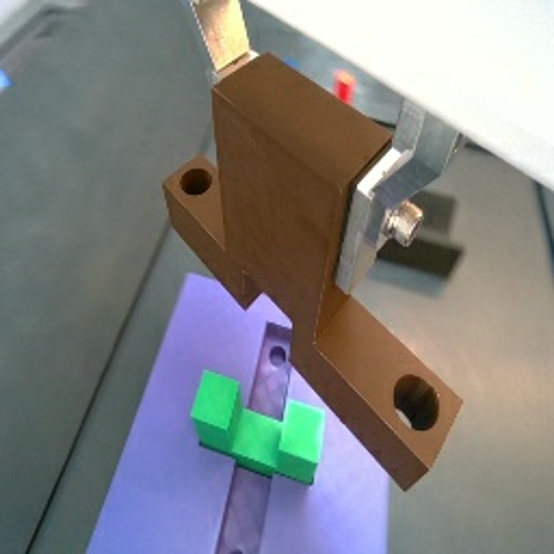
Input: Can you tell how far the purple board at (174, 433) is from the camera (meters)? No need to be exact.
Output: 0.30 meters
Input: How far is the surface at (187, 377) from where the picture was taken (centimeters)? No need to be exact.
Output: 33 centimeters
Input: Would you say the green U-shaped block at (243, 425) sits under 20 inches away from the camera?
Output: yes
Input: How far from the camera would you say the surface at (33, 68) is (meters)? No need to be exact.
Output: 0.38 meters
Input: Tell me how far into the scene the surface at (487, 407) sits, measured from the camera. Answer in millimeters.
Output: 376 millimeters
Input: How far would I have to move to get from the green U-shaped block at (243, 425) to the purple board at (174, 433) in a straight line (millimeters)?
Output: 64 millimeters
